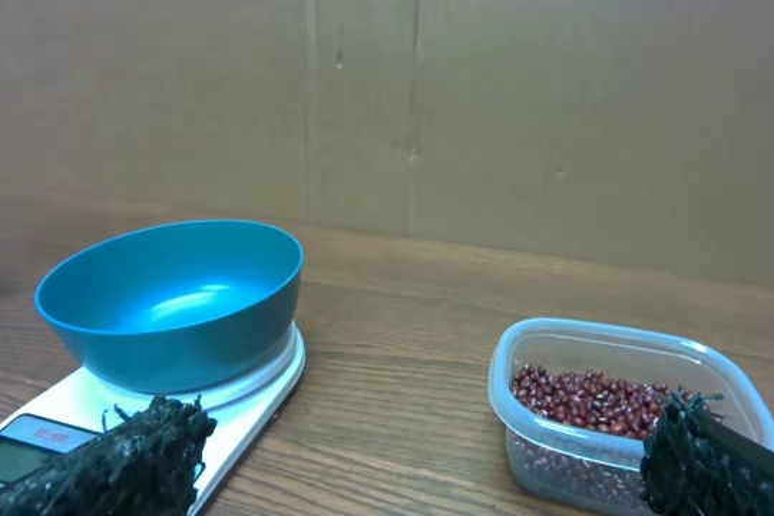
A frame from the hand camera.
(1) Lateral offset direction of the blue bowl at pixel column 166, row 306 relative to the TCP: left or right?
Solution: left
(2) If the hand keeps moving straight where it points, how far until the fingertips are level with the blue bowl, in centimetres? No need to be exact. Number only.
Solution: 26
(3) Looking at the gripper, is the white scale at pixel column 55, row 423 off to its left or its right?
Solution: left
(4) What's the depth to the white scale, in centimetres? No need to be exact. Number only.
Solution: 30
